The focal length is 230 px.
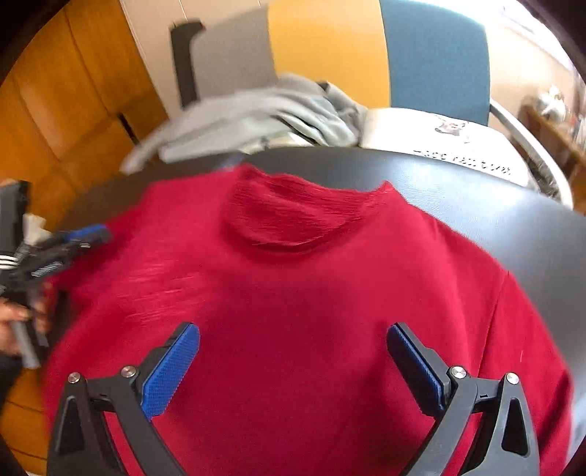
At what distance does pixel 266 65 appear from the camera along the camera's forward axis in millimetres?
566

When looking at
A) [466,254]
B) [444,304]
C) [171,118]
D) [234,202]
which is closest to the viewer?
[444,304]

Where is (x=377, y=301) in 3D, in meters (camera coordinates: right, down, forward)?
(0.051, 0.028, 0.129)

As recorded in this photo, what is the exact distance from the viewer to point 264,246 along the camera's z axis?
0.163 m

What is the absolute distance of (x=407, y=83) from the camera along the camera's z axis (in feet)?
1.562

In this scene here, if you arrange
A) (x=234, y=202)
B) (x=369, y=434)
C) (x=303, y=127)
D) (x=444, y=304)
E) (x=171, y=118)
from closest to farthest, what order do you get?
(x=369, y=434) < (x=444, y=304) < (x=234, y=202) < (x=303, y=127) < (x=171, y=118)

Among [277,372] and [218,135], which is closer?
[277,372]

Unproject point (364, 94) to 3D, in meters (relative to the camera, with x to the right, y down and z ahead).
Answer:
(0.230, -0.517, 0.558)

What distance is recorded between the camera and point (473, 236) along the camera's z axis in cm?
16.8

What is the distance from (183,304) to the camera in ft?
0.487

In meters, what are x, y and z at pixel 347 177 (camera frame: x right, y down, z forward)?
(0.062, -0.091, 0.242)

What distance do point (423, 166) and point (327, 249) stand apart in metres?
0.193

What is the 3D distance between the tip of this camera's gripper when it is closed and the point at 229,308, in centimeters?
4.6

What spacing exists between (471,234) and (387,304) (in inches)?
5.33

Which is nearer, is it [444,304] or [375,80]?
[444,304]

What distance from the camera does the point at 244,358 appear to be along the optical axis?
0.401 feet

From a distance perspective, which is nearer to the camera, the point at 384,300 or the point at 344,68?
the point at 384,300

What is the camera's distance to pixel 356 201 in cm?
17.4

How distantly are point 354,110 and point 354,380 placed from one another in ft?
2.249

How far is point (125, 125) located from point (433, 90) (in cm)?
142.3

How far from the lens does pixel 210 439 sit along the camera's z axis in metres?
0.090

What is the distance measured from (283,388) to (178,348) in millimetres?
60

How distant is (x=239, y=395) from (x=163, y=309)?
0.086 meters

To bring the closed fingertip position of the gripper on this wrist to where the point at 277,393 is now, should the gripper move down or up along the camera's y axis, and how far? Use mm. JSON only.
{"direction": "down", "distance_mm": 39}

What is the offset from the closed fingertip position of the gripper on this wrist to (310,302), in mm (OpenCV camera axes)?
(10, -8, 6)

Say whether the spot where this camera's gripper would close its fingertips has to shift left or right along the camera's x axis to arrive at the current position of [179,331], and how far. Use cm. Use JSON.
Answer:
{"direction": "left", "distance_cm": 5.8}

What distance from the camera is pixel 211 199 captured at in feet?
0.676
